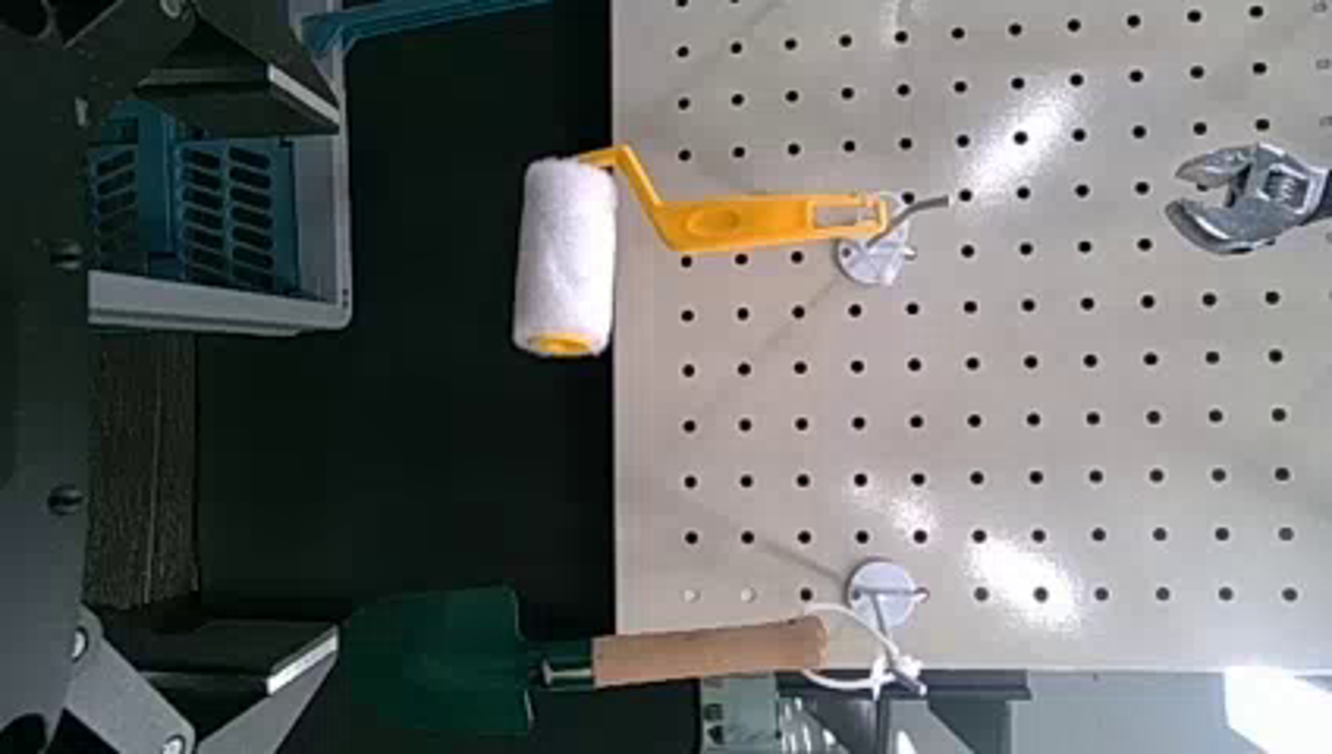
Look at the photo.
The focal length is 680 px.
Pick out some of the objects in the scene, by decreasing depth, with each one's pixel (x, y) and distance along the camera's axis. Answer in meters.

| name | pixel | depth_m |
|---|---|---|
| white pegboard | [1101, 438] | 0.335 |
| blue plastic basket | [168, 199] | 0.295 |
| yellow paint roller | [563, 293] | 0.279 |

